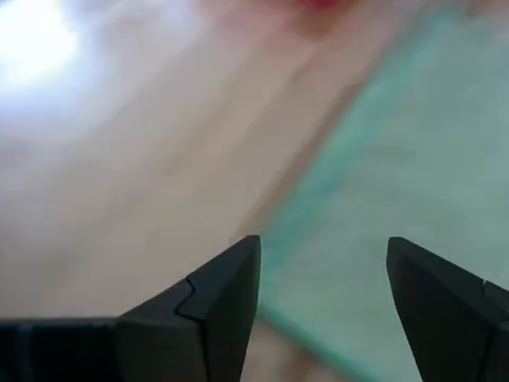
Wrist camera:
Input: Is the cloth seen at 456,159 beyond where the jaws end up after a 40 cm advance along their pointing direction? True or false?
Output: False
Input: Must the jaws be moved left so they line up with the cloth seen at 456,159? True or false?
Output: False
